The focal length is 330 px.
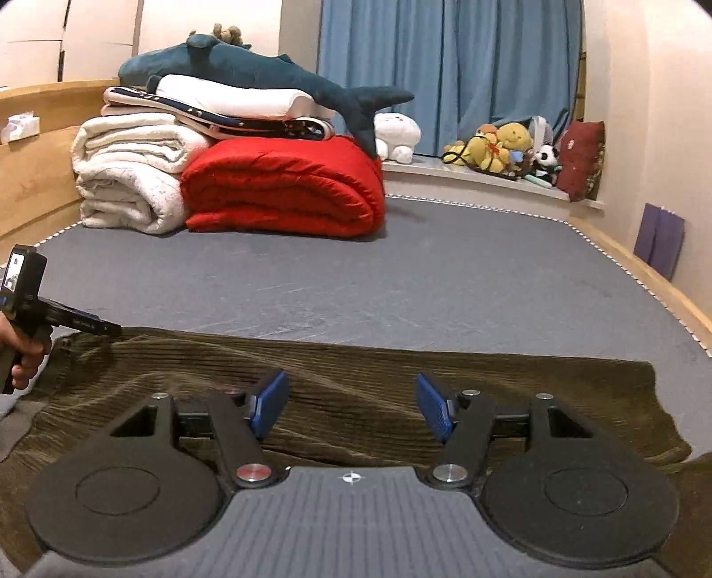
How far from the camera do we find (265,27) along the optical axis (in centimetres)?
100.7

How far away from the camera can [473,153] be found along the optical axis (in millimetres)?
1371

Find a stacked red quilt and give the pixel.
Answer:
(285, 187)

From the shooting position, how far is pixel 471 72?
60.55 inches

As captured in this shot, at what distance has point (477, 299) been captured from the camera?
632 mm

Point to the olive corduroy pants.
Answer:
(365, 396)

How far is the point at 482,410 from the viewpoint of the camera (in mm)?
83

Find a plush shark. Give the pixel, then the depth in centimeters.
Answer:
[249, 71], 85.9 centimeters

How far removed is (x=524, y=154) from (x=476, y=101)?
1.815 feet

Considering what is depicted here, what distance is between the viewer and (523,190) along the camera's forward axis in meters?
1.231

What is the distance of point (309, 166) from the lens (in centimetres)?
77.0

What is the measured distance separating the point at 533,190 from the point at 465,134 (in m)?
0.670

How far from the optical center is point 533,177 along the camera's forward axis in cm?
129.8

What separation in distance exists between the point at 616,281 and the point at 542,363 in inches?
26.77

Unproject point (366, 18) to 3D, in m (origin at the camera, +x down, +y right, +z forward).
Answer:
(-1.674, 0.068, 1.461)

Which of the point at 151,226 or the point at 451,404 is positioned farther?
the point at 151,226

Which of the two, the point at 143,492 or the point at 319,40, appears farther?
the point at 319,40

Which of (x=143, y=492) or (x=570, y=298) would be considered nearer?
(x=143, y=492)

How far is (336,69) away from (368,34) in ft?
0.991

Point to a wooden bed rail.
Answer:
(641, 267)

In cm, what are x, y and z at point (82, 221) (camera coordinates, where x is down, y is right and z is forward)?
(-30.1, -106.2, 94.6)
